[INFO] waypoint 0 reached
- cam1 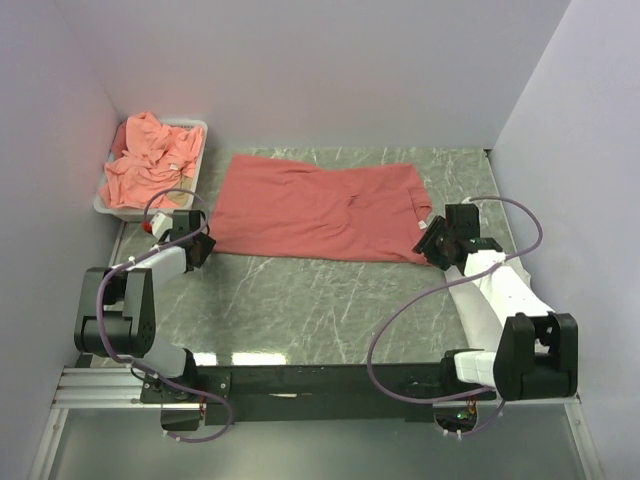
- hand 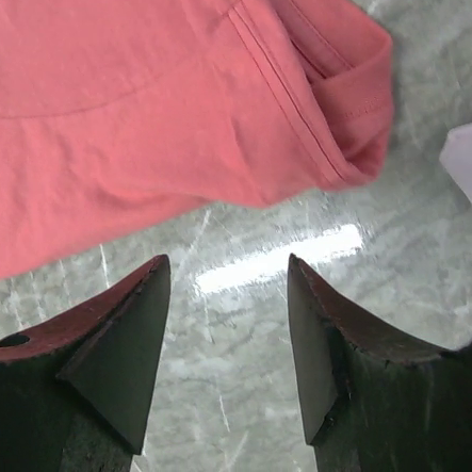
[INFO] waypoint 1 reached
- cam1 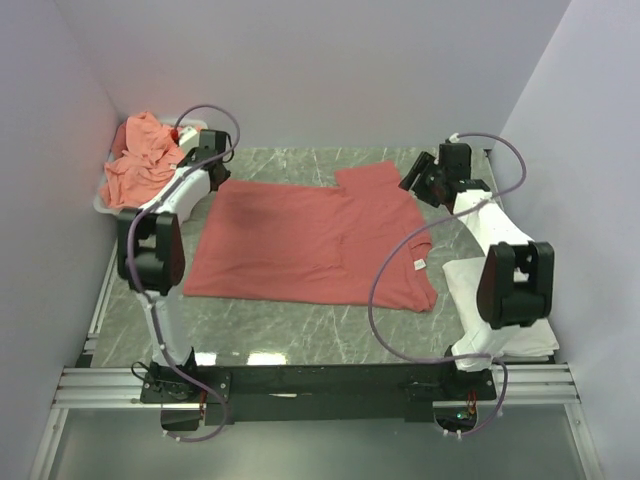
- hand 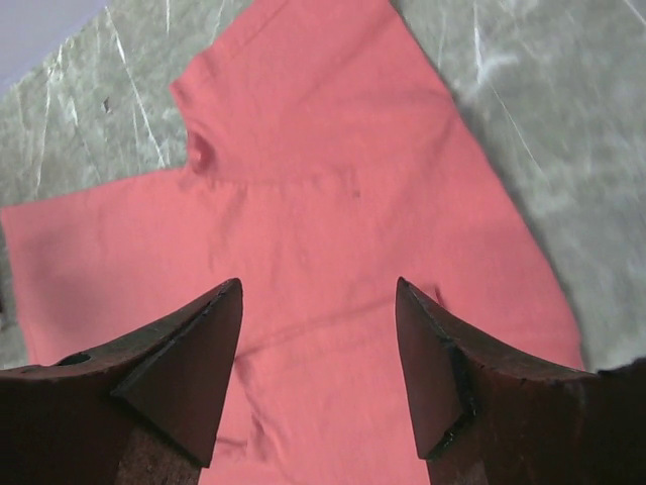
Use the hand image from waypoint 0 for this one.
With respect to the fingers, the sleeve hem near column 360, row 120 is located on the right.
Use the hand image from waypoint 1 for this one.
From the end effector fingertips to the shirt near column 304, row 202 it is 164 mm.
